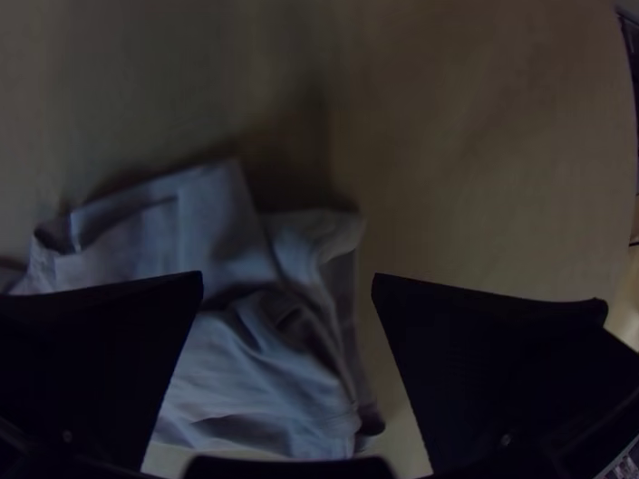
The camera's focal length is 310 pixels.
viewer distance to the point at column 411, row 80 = 13 centimeters.
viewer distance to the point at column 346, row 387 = 14 centimeters.
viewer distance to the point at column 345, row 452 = 17 centimeters.
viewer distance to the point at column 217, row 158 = 14 centimeters.
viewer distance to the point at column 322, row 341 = 13 centimeters.
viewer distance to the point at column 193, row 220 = 13 centimeters.
